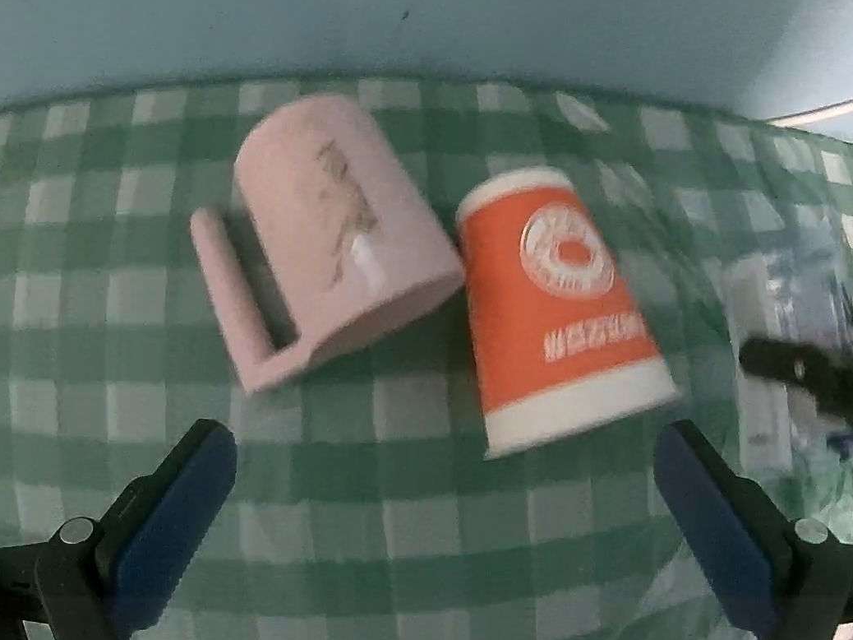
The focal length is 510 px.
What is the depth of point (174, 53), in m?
0.23
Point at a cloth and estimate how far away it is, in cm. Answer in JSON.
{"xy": [363, 585], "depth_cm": 20.3}
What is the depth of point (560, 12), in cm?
23.3
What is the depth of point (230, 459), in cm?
10.4
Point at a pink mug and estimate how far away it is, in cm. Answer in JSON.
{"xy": [330, 248], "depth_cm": 17.5}
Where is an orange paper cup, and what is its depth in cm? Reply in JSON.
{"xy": [560, 297], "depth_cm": 18.1}
